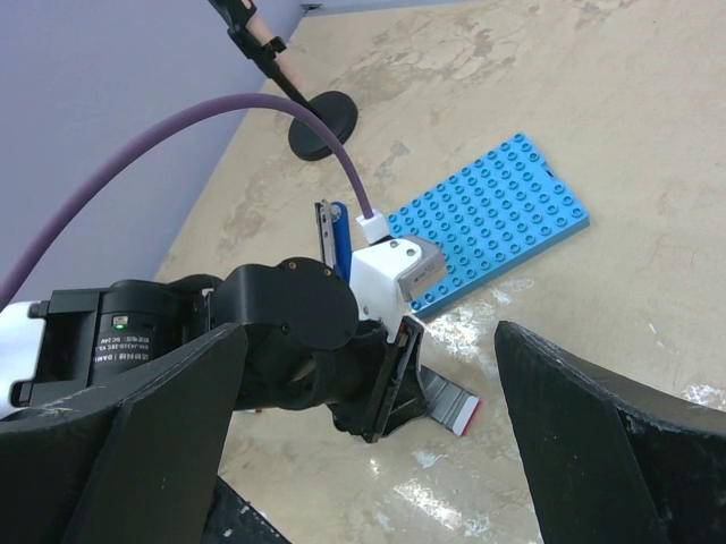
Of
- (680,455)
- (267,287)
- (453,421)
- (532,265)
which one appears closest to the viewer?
(680,455)

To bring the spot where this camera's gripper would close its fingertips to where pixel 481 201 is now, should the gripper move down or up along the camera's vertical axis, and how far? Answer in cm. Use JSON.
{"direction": "up", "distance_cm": 9.8}

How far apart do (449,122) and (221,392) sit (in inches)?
19.62

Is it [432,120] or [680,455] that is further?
[432,120]

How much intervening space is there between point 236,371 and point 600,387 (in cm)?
10.5

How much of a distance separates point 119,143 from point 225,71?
8.64 inches

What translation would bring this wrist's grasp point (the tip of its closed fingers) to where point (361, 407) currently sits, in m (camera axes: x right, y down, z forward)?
(-0.007, 0.077, 0.181)

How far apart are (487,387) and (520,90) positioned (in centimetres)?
34.4

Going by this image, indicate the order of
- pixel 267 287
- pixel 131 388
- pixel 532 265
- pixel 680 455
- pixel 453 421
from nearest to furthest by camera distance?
pixel 680 455 → pixel 131 388 → pixel 267 287 → pixel 453 421 → pixel 532 265

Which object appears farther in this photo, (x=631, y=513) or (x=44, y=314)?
(x=44, y=314)

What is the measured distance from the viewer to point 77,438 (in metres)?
0.066

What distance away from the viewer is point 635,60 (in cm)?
46.0

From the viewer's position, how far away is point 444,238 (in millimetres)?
469

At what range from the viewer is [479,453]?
1.287 ft

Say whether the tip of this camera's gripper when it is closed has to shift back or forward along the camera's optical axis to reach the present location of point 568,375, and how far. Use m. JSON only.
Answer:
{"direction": "back", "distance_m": 0.054}

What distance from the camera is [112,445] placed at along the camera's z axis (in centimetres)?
7.5

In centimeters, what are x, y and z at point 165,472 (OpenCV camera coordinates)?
(-4.4, 4.1, 9.4)

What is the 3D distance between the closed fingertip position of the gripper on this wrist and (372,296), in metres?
0.169

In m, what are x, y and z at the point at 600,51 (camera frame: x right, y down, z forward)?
(0.251, -0.249, 0.484)

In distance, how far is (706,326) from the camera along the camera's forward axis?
34.6cm

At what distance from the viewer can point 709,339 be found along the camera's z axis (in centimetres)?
34.2

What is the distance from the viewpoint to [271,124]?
2.397 ft

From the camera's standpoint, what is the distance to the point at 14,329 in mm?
225

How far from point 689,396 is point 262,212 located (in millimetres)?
549

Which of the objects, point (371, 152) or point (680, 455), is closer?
point (680, 455)

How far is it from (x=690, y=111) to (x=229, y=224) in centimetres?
58.9

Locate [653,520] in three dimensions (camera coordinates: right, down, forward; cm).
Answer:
(4.3, 3.7, 6.8)
